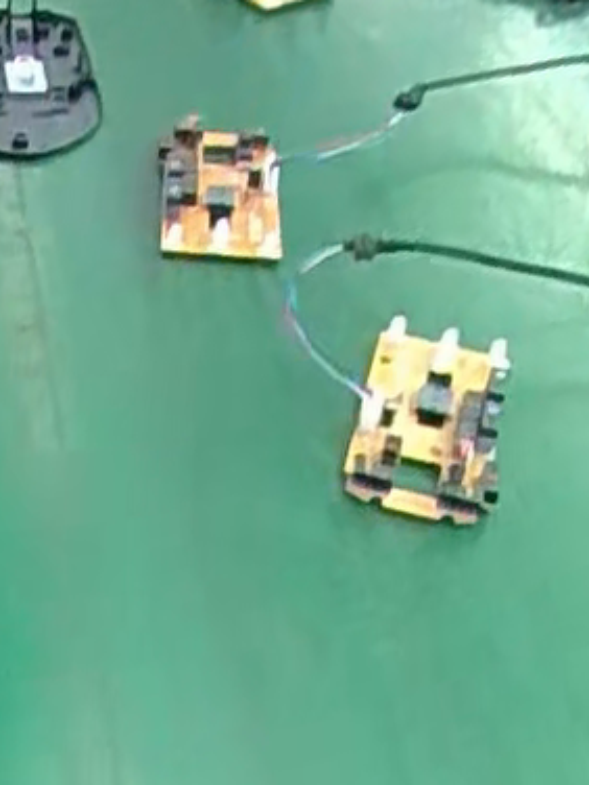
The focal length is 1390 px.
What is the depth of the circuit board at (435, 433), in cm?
45.2
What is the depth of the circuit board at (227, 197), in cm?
53.0
